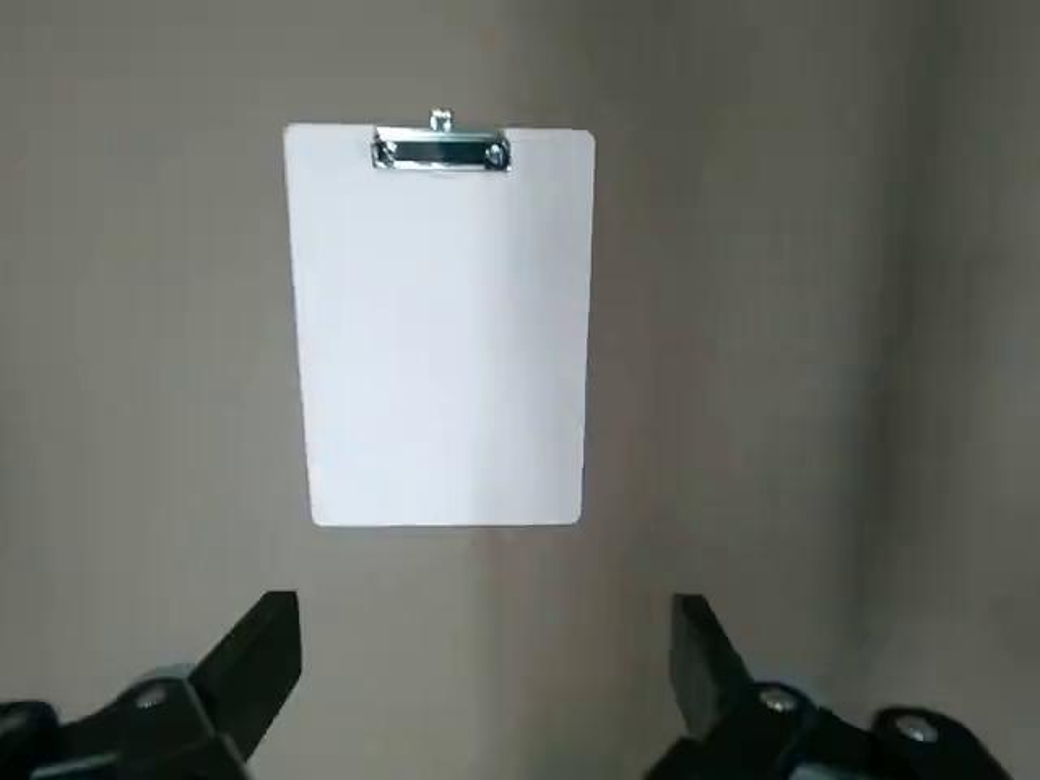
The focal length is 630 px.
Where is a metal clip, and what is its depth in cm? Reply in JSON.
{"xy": [439, 147], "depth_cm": 45.2}
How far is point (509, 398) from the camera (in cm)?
50.1
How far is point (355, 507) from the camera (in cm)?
51.7
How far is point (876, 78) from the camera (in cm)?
45.7
